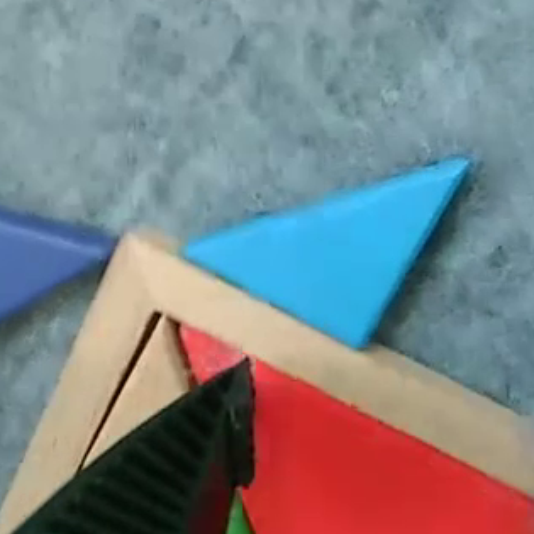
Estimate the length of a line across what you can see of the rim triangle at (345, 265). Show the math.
Physical size ≈ 2.4 cm
Opposite edges: (325, 199), (368, 342)
Size in pixels = sqrt((368 - 325)^2 + (342 - 199)^2) = 149 px
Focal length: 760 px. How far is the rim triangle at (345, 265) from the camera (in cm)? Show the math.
Depth = focal length * physical size / size in pixels = 760 * 2.4 / 149 = 12.2 cm
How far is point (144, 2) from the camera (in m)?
0.121
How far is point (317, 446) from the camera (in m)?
0.129
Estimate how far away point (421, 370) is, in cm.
13.0
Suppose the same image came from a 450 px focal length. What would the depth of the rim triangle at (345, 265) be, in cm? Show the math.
Depth = focal length * physical size / size in pixels = 450 * 2.4 / 149 = 7.2 cm
